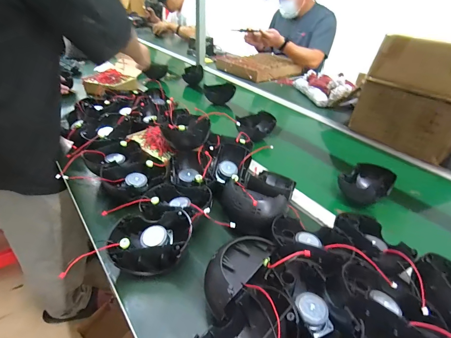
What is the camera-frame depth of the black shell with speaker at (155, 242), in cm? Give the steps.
Edges: (107, 241), (189, 241)
Actual size parallel to the image plane ≈ 13.9 cm
Size in pixels = 189 − 107 = 82 px
Focal length ≈ 270 px
Distance = focal length × actual size / size in pixels = 270 × 13.9 / 82 = 45.8 cm
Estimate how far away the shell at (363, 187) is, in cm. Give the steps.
Edges: (337, 180), (396, 180)
Actual size parallel to the image plane ≈ 13.5 cm
Size in pixels = 396 − 337 = 59 px
Distance = focal length × actual size / size in pixels = 270 × 13.5 / 59 = 61.8 cm
